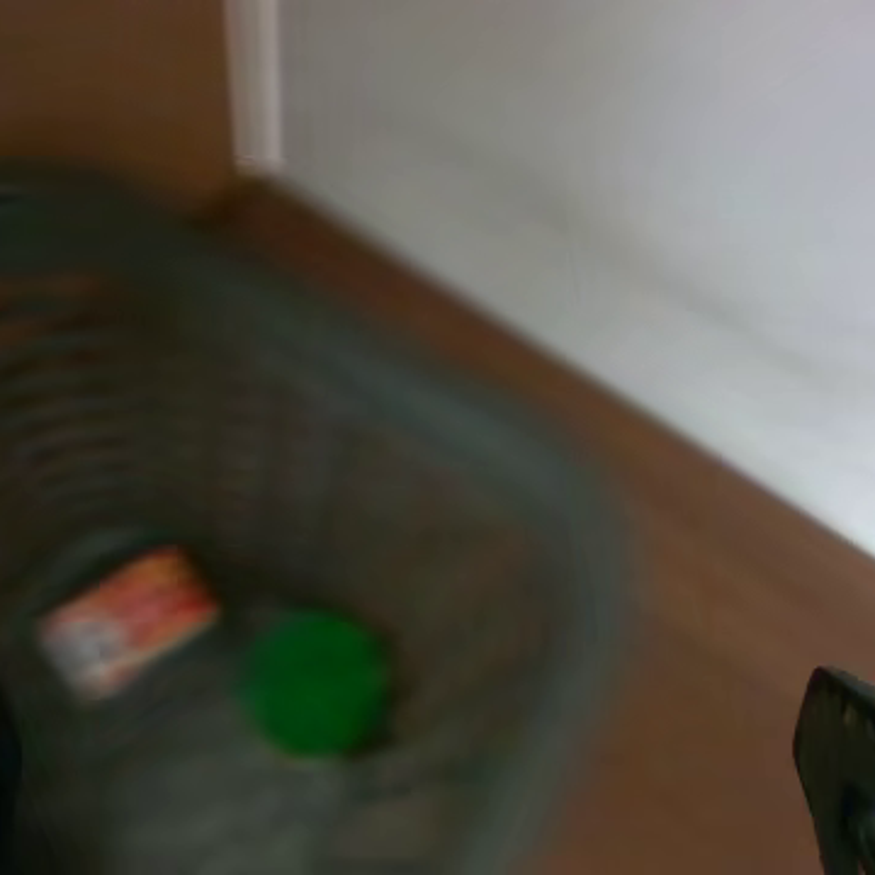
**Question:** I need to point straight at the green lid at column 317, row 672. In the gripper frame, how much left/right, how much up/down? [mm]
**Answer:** 47 mm left and 203 mm down

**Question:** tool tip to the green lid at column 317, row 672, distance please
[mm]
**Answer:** roughly 310 mm

